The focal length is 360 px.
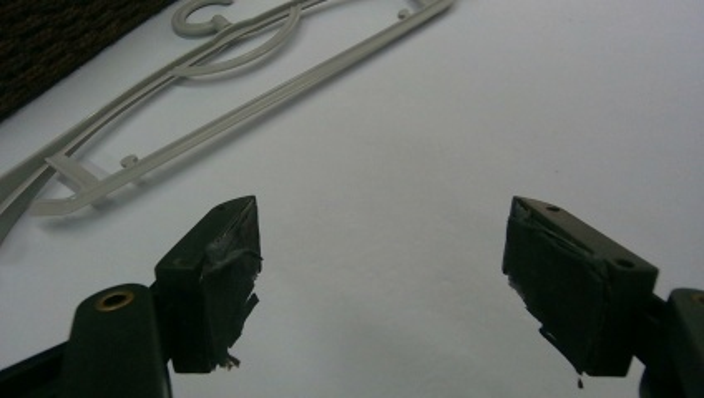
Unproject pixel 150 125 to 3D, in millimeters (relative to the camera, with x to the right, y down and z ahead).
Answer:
(-146, -53, 261)

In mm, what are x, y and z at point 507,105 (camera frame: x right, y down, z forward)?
(105, -63, 242)

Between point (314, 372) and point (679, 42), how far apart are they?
1.093 feet

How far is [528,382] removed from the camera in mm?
157

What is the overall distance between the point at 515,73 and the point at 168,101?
257mm

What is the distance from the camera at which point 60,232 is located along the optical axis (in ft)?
0.713

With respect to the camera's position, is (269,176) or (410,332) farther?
(269,176)

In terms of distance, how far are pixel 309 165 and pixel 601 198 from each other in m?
0.170

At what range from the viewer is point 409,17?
0.975 ft

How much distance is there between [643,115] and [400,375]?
0.220 m

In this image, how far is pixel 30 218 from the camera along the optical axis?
0.740 ft

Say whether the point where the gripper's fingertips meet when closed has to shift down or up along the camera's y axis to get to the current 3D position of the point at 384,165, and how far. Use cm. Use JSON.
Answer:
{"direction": "up", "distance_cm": 2.7}

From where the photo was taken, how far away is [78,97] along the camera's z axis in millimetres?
286

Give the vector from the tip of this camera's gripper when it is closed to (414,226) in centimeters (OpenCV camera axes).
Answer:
(2.6, 0.9, 8.8)

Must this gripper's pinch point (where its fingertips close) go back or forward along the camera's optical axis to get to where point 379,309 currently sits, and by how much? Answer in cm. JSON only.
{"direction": "forward", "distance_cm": 6.6}

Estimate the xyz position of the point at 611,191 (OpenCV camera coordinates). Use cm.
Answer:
(14.6, -0.4, 20.1)

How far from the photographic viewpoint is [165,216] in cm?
21.7

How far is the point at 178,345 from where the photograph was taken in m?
0.068

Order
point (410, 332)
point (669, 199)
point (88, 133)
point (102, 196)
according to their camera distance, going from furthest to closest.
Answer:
point (88, 133) → point (102, 196) → point (669, 199) → point (410, 332)

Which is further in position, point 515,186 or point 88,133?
point 88,133

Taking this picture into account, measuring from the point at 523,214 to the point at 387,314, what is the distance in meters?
0.105

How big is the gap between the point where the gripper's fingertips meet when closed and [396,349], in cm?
8.6

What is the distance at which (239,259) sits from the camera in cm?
8.2

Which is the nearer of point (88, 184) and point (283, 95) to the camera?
point (88, 184)

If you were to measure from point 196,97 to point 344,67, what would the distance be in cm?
11.4

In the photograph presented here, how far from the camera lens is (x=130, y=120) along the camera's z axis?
0.872ft

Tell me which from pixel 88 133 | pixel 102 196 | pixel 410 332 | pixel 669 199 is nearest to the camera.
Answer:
pixel 410 332
